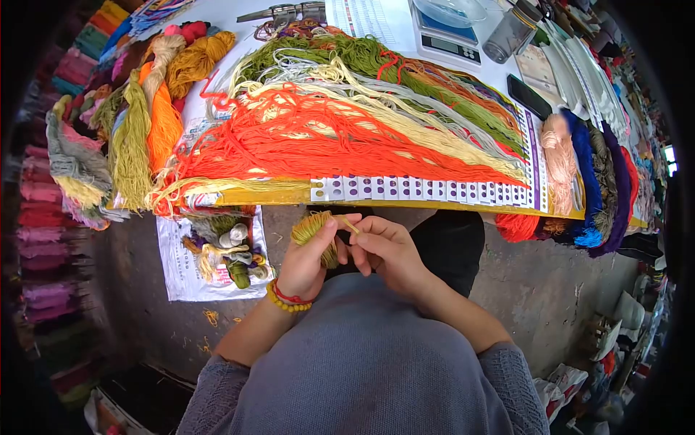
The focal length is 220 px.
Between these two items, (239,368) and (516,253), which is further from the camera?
(516,253)

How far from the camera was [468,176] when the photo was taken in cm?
32.8

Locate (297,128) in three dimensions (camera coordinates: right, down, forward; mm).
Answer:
(-65, -151, 319)

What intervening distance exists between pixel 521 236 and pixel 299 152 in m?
0.81

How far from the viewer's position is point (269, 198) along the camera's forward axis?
0.35m

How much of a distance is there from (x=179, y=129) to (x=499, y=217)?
38.15 inches

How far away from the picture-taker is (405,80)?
319mm

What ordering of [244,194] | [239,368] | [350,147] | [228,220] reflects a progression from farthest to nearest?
1. [228,220]
2. [244,194]
3. [350,147]
4. [239,368]

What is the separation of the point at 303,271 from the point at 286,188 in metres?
0.16

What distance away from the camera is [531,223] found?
566 millimetres

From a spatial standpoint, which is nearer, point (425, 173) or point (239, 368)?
point (239, 368)

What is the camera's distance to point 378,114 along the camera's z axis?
12.45 inches

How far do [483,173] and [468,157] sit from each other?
0.04 meters

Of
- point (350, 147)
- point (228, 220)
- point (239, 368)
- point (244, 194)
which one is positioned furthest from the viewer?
point (228, 220)

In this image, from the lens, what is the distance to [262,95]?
305mm

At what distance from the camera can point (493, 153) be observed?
0.33 metres

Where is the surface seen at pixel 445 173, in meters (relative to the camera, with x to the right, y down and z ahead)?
(0.171, -0.085, 0.327)

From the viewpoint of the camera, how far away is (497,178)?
1.065ft

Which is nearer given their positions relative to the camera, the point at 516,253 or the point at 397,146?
the point at 397,146

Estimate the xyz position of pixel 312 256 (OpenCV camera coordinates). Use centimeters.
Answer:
(-3.0, 3.3, 24.0)

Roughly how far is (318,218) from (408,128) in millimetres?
205

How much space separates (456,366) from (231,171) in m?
0.41

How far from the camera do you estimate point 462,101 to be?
319mm
